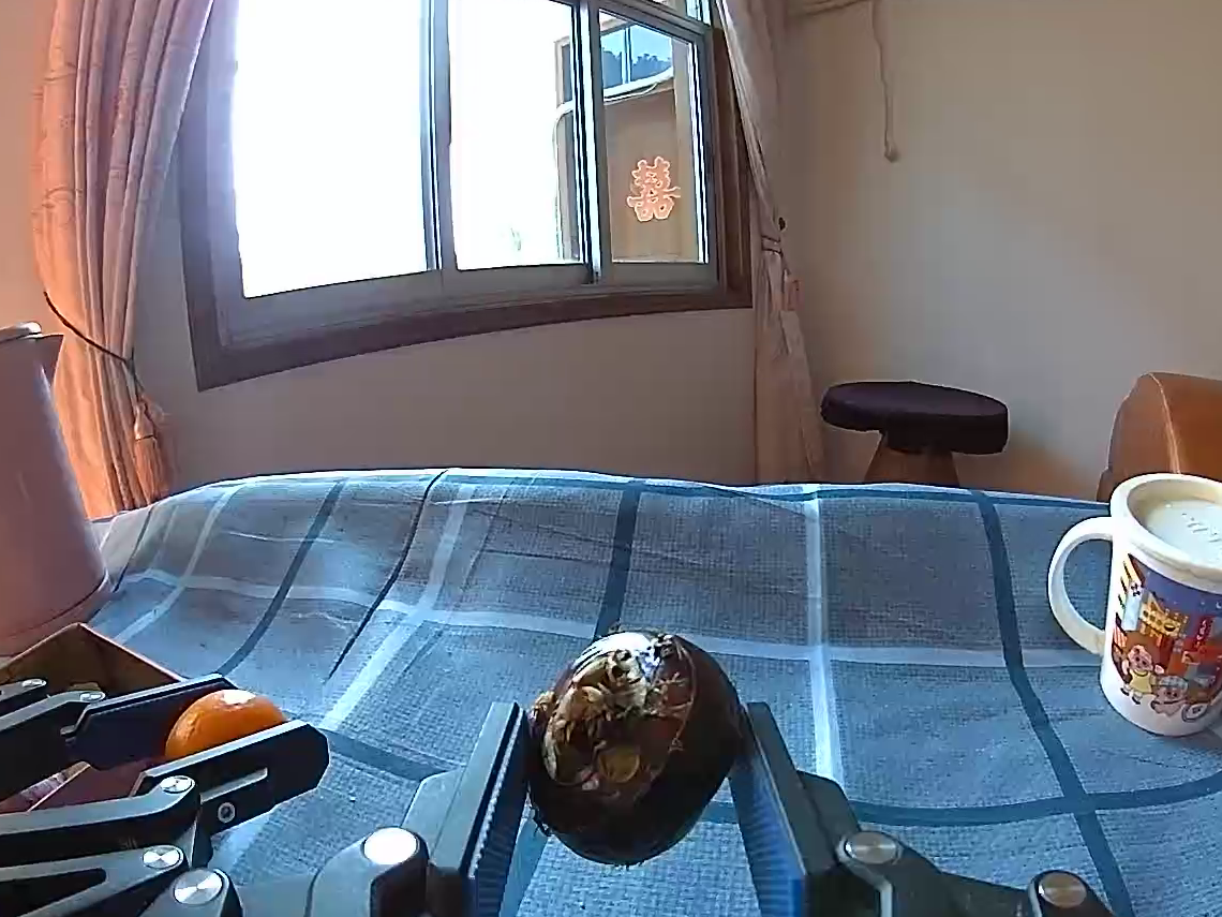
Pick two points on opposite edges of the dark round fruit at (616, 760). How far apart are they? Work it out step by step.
Physical size ≈ 4.1 cm
Opposite edges: (562, 841), (693, 646)
Size in the image = √((693 − 562)² + (841 − 646)²) = 235 px
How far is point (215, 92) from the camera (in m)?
0.831
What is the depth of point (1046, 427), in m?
1.932
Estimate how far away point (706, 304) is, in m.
2.069
